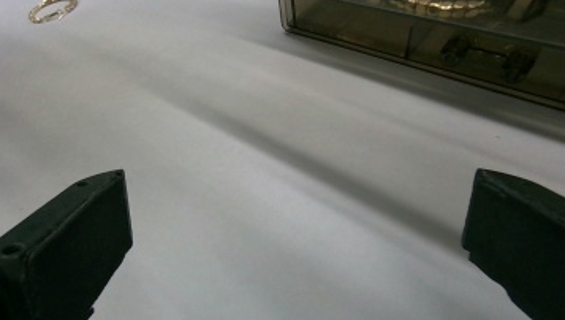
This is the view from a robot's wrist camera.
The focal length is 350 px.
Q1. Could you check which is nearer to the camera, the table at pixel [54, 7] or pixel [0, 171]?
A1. pixel [0, 171]

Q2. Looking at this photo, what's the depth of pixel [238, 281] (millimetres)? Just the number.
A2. 123

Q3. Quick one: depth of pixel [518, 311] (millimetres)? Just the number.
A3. 108

